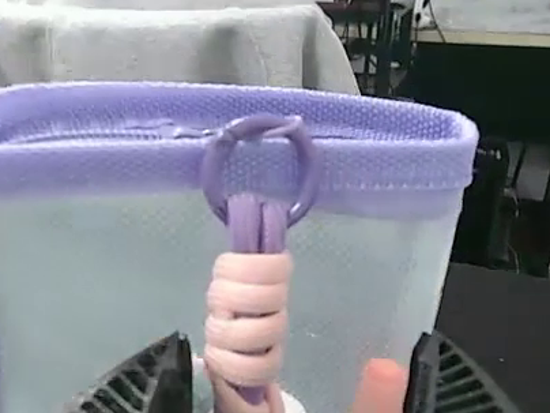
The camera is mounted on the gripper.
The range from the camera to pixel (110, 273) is 151 mm.
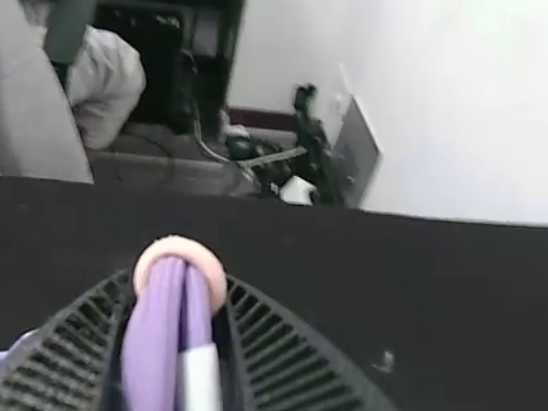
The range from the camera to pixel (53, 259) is 424 mm.
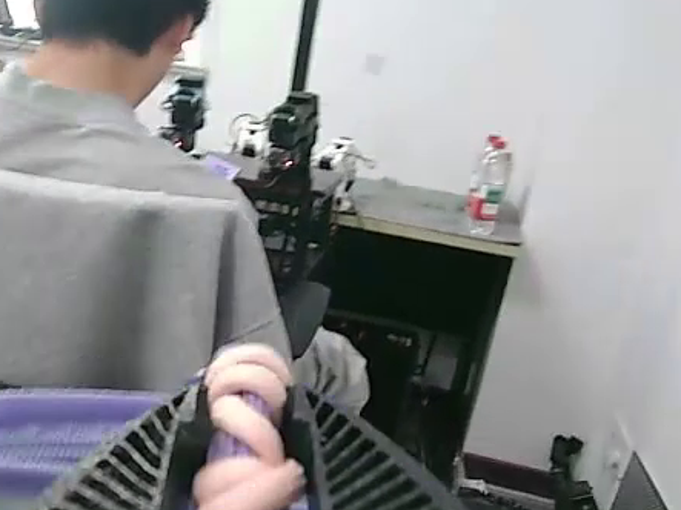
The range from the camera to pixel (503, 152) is 1651 mm.
